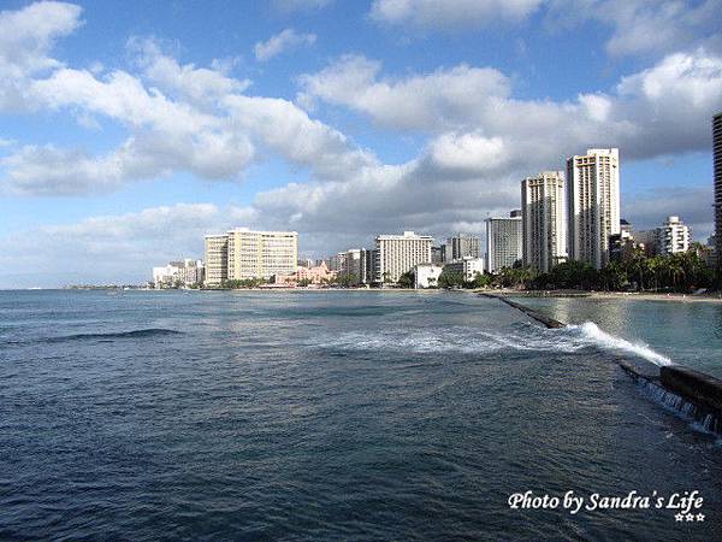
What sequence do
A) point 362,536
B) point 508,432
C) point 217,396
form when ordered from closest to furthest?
point 362,536, point 508,432, point 217,396

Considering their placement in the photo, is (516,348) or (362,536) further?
(516,348)

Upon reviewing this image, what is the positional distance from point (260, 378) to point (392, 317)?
4801 centimetres

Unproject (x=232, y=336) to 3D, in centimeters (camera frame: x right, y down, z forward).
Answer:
(-1062, 543, 4500)

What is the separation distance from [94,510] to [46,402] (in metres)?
11.3

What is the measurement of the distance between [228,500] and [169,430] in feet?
19.1

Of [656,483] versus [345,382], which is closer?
[656,483]

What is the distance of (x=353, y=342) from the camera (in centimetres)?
3919

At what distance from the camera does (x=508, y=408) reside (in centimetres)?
1791

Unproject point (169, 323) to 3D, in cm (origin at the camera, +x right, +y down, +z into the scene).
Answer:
(-2182, 595, 6175)

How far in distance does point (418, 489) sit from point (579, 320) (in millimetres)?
54900

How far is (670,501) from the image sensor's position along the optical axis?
410 inches

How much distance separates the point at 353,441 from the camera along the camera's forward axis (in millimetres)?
14352

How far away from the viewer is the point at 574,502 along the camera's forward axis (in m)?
10.3

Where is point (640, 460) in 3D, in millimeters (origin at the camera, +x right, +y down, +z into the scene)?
(6534, 4426, 12688)

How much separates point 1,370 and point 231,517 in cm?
2396

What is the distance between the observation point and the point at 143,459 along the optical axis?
1311 centimetres

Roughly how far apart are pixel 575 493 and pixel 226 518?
265 inches

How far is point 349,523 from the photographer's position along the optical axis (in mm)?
9547

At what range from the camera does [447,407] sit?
18000mm

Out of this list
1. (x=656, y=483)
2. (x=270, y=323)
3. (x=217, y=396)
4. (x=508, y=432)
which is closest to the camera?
(x=656, y=483)

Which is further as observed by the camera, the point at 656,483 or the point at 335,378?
the point at 335,378

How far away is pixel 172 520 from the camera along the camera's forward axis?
32.1 ft
